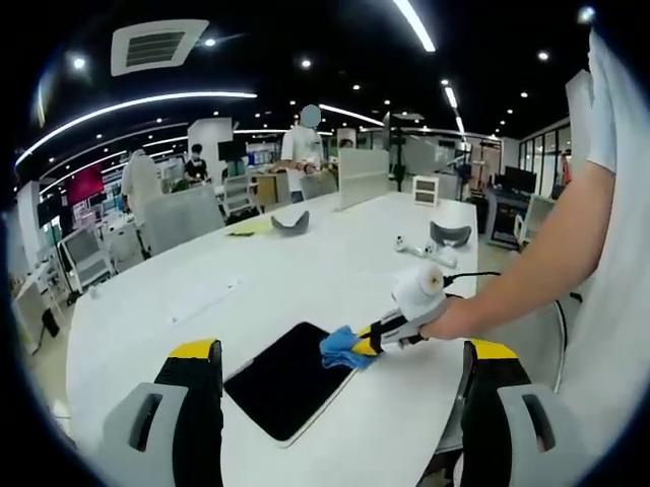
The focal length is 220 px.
(1) Compute the depth of point (498,244) in camera coordinates. Answer in centimeters.
Solution: 241 centimeters.
(2) Length of the straight line joining point (383,309) and point (234,128)? Answer in centimeters.
Solution: 666 centimeters.
(3) Which is the far one, point (412,310) or point (258,176)?
Solution: Point (258,176).
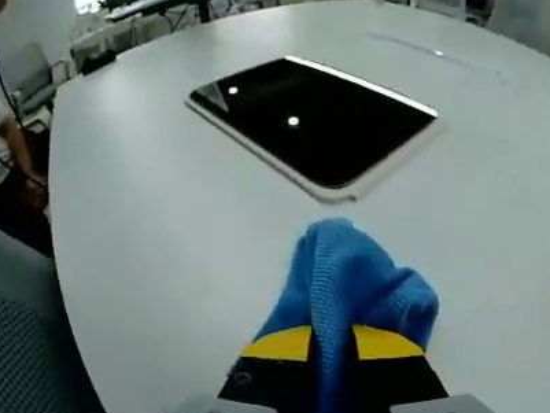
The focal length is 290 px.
(4) Compute the depth of point (73,242) in camera coordinates. Answer in centimeters.
Solution: 18 centimeters.
(5) Length of the straight line joining point (375,320) and point (143,100)? Answer in centimeters.
Solution: 36 centimeters.
(6) Which is the far one, point (74,265) or point (375,320)?
Solution: Point (74,265).
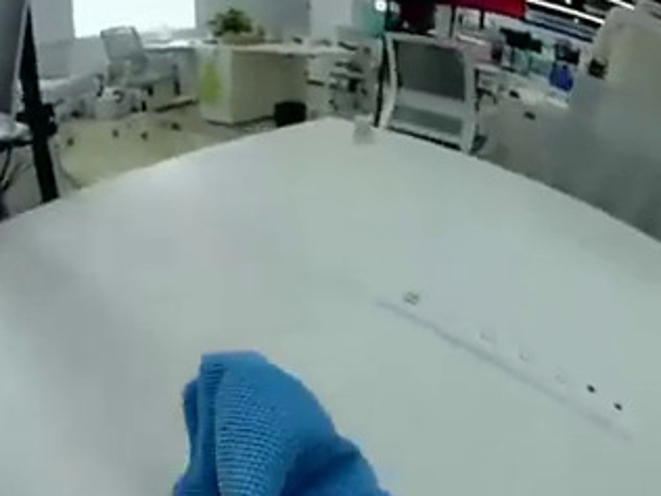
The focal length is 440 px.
(7) Compute the depth of point (222,147) in camera coordinates. Answer in centimeters.
Solution: 79 centimeters.
(8) Length of the straight line joining point (411,490) and point (436,122)? Answer in centimeters.
Solution: 209 centimeters.
(9) Which is the far one, point (411,490) or point (226,15)?
Solution: Point (226,15).
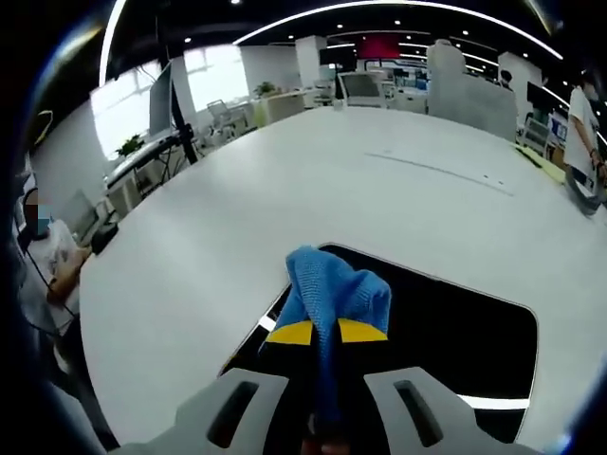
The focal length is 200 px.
(10) Compute the depth of point (443,270) in camera coordinates. Answer in centimeters.
Solution: 15 centimeters.
(11) Length of the straight line joining point (328,288) and point (307,228)? Answer in centimeters.
Solution: 10 centimeters.
(12) Which is the far one, point (251,104) or point (208,285)?
Solution: Point (251,104).
